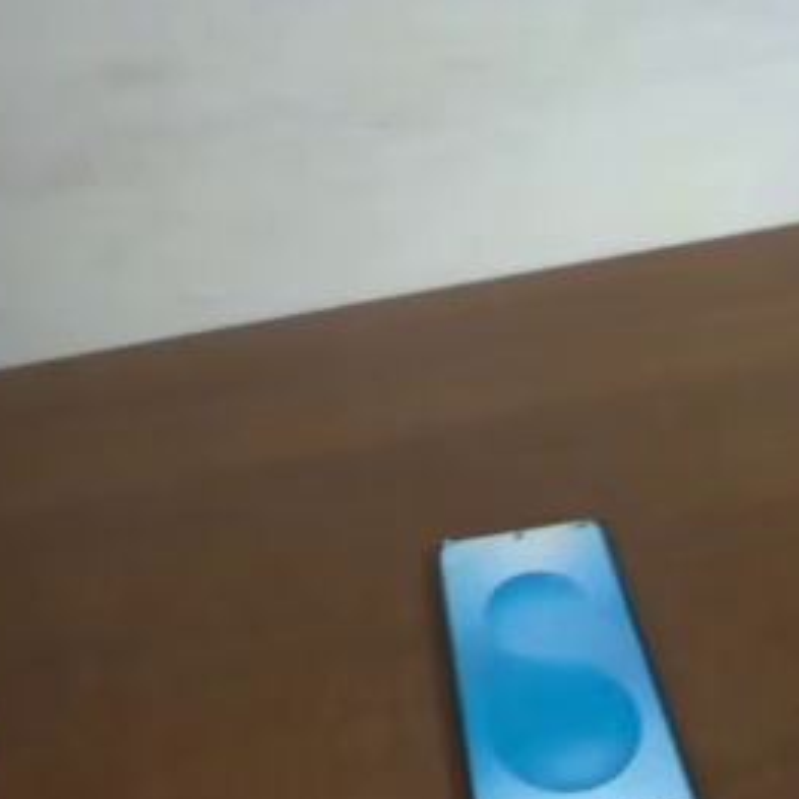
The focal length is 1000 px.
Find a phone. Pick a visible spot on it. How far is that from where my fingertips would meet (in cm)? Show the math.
Where the fingertips would meet: at (437, 697), depth ≈ 9.5 cm
Phone: at (584, 791), depth ≈ 33.7 cm
Forward = object depth − fingertip depth = 33.7 − 9.5 = 24.2 cm
Right of the fingertips ≈ 4.8 cm
Down from the fingertips ≈ 11.8 cm
Total distance = √(forward² + right² + down²) = √(24.2² + 4.8² + 11.8²) = 27.3 cm
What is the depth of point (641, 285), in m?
0.639
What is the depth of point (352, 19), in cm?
56.7
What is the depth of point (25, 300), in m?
0.616
